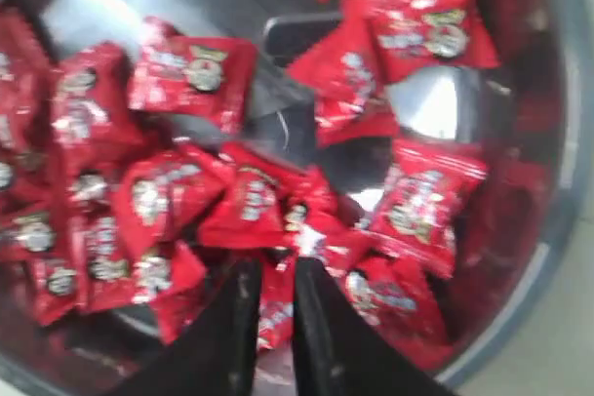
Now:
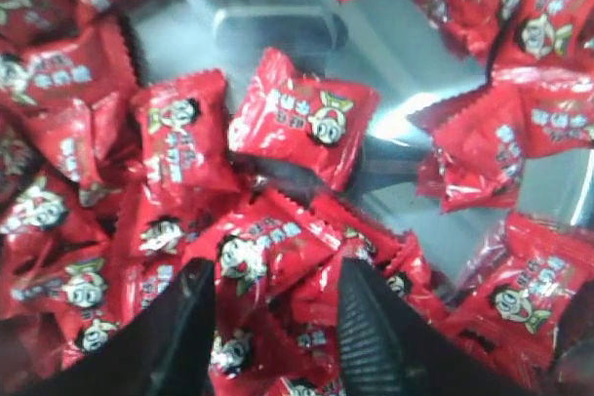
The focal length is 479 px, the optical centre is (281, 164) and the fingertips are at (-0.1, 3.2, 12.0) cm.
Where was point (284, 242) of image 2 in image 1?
[182, 179]
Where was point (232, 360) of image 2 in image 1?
[158, 282]
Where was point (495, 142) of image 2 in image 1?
[347, 70]
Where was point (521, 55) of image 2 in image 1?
out of view
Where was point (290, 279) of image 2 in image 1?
[192, 210]
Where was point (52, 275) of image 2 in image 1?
[5, 226]
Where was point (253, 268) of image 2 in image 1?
[157, 202]
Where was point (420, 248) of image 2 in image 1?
[326, 178]
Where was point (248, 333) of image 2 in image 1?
[165, 259]
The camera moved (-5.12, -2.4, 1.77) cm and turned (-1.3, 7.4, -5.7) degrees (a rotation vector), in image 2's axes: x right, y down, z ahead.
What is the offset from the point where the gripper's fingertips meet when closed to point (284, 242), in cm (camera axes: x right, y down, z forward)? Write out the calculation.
Match in image 1: (182, 179)
Lens distortion: small
Without the rotation = (182, 179) rotated by (1.3, -7.4, 5.7) degrees = (115, 155)
Parallax in x = 115 - 284 = -169 px
Pixels from centre = 115 - 281 = -166 px
Depth = (focal length * move right - pixels from centre * move ahead) / parallax = (479 * (-5.12) - (-166) * 1.77) / (-169) = (-2452.48 - (-293.82)) / (-169) = -2158.66 / (-169) = 12.8 cm
Right of the camera = (x - centre x) * depth / focal length = (284 - 281) * 12.8 / 479 = 0.1 cm
Down from the camera = (y - centre y) * depth / focal length = (242 - 164) * 12.8 / 479 = 2.1 cm
From the fingertips = (right, down, depth) - fingertips = (0.1, 2.1, 12.8) - (-0.1, 3.2, 12.0) = (0.2, -1.1, 0.8) cm
Between the fingers? maybe
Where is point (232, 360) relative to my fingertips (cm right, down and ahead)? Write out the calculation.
Match in image 1: (158, 282)
Lens distortion: small
Without the rotation = (158, 282) rotated by (1.3, -7.4, 5.7) degrees = (79, 259)
Parallax in x = 79 - 232 = -153 px
Pixels from centre = 79 - 281 = -202 px
Depth = (focal length * move right - pixels from centre * move ahead) / parallax = (479 * (-5.12) - (-202) * 1.77) / (-153) = (-2452.48 - (-357.54)) / (-153) = -2094.94 / (-153) = 13.7 cm
Right of the camera = (x - centre x) * depth / focal length = (232 - 281) * 13.7 / 479 = -1.4 cm
Down from the camera = (y - centre y) * depth / focal length = (360 - 164) * 13.7 / 479 = 5.6 cm
From the fingertips = (right, down, depth) - fingertips = (-1.4, 5.6, 13.7) - (-0.1, 3.2, 12.0) = (-1.3, 2.4, 1.7) cm
Between the fingers? no
